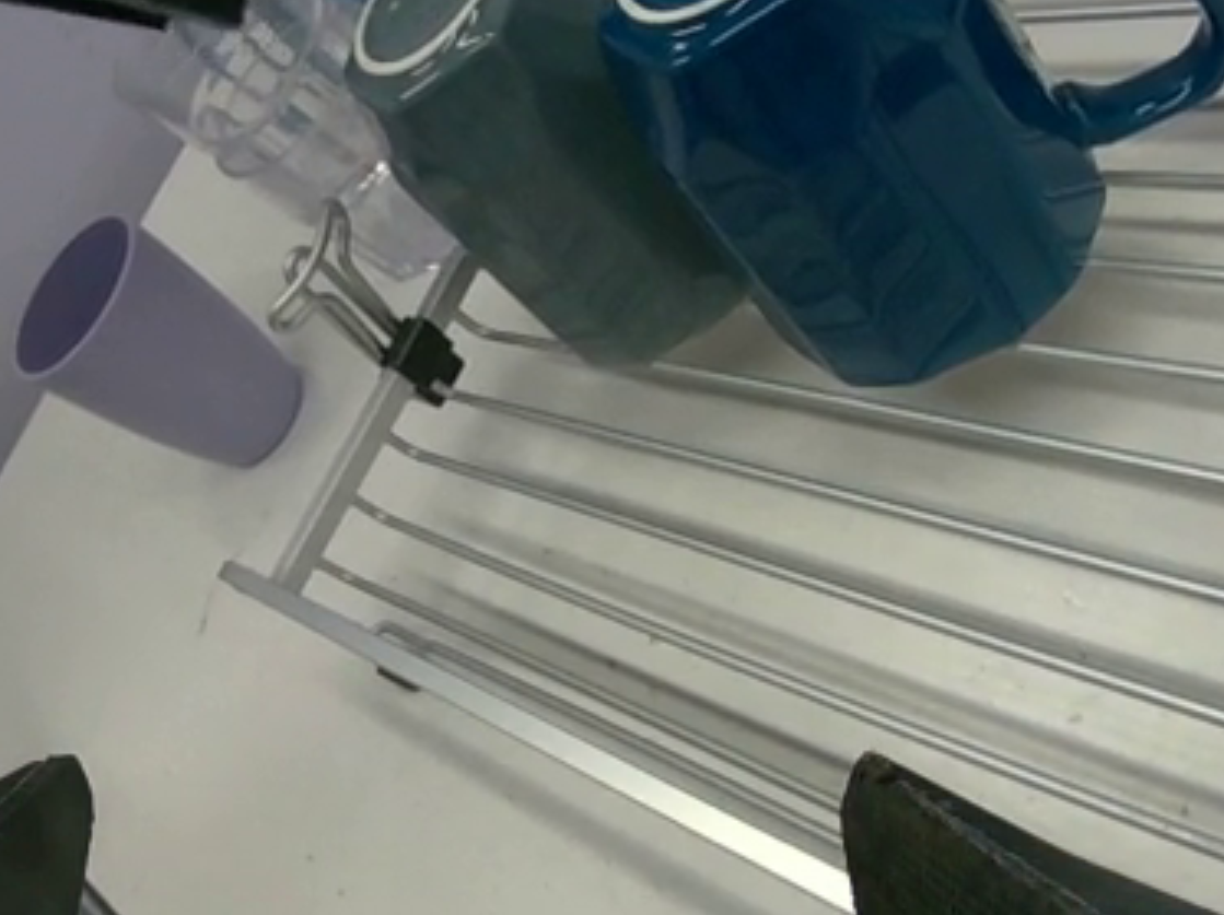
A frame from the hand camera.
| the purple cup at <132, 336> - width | 7cm. |
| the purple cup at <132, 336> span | 12cm. |
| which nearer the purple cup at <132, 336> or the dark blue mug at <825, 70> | The dark blue mug. |
